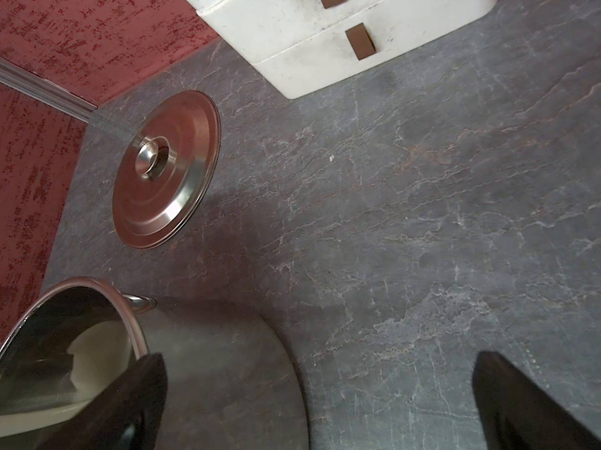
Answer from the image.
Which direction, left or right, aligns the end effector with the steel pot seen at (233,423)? Hmm, left.
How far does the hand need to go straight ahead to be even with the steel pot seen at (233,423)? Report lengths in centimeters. Approx. 7.4 cm.
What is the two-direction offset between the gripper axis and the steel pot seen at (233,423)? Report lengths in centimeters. Move 5.8 cm left and 15.3 cm down.
